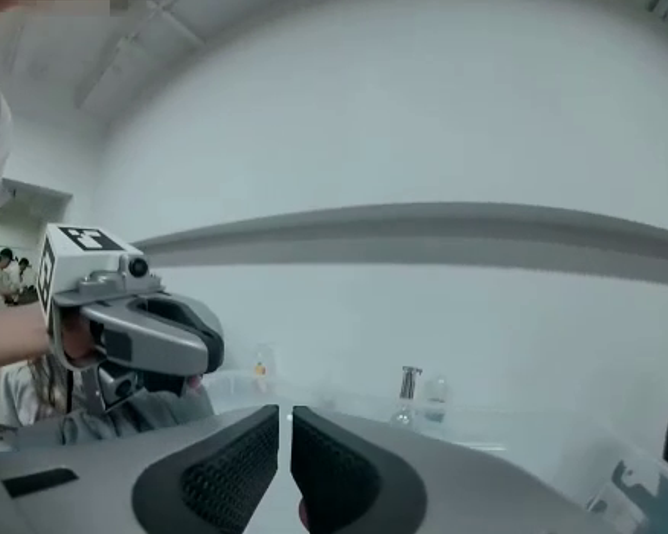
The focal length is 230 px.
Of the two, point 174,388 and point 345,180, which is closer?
point 174,388

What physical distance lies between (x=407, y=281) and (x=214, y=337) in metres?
0.745

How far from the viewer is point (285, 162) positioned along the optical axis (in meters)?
0.834

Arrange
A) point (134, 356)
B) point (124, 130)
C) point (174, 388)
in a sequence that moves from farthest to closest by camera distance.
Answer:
point (124, 130)
point (174, 388)
point (134, 356)

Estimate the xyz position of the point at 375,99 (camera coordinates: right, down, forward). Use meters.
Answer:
(0.167, -0.596, 0.759)

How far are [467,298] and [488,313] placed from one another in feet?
0.282

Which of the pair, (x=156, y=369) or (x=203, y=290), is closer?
(x=156, y=369)

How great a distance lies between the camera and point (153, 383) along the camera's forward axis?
138 millimetres

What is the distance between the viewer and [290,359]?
874mm

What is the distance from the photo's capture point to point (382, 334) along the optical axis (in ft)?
2.577

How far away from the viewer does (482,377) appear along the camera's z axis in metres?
0.662

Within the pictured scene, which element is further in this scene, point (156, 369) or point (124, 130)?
point (124, 130)

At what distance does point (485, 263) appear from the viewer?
72.1cm

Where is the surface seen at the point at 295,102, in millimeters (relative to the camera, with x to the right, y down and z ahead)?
(-135, -688, 868)

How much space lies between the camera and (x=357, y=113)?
0.774m

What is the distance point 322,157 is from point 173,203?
831mm

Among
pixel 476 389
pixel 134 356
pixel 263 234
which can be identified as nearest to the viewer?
pixel 134 356

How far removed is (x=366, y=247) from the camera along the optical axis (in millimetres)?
849

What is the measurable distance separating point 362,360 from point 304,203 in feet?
1.927

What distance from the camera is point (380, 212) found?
76.4cm

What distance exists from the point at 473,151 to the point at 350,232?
48.5cm

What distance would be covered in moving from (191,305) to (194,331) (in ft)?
0.161

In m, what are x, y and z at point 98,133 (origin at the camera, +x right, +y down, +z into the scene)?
(-2.462, -1.621, 1.585)
